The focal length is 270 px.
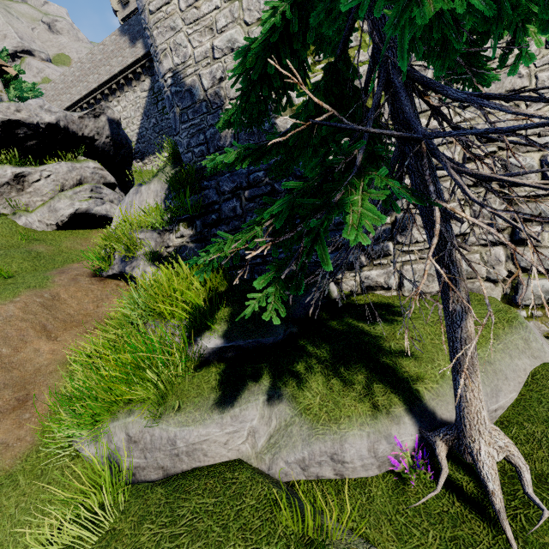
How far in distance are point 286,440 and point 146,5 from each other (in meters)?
9.55

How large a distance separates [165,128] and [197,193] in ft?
64.5

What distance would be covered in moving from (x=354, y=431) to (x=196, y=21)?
8.50m

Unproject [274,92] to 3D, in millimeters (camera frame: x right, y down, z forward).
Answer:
(6, -2402, 3617)

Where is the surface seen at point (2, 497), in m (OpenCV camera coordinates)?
(-3.48, 2.84, 3.50)

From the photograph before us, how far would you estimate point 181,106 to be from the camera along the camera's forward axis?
6.88 meters

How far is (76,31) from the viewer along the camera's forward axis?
258 ft

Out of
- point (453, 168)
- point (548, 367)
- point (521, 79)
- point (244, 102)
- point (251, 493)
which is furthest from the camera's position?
point (521, 79)

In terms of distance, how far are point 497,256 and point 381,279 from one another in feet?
6.19

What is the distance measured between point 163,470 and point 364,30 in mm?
7826

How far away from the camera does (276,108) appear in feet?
12.7

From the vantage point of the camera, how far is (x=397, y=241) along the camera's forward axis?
522cm

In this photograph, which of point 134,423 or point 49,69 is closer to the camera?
point 134,423

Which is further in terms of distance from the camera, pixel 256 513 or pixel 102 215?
pixel 102 215

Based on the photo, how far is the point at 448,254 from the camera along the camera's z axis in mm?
2238

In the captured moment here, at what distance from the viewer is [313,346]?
4.17 meters

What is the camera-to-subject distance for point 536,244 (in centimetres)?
443

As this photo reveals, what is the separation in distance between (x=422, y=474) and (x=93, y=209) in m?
13.5

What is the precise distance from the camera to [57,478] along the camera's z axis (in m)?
3.75

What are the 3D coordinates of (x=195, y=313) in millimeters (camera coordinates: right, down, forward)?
(-1269, 624, 4391)

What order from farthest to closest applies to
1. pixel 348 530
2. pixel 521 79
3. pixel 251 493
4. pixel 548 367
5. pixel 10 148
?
pixel 10 148
pixel 521 79
pixel 548 367
pixel 251 493
pixel 348 530

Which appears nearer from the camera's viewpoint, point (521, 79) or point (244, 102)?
point (244, 102)

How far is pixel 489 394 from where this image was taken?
134 inches
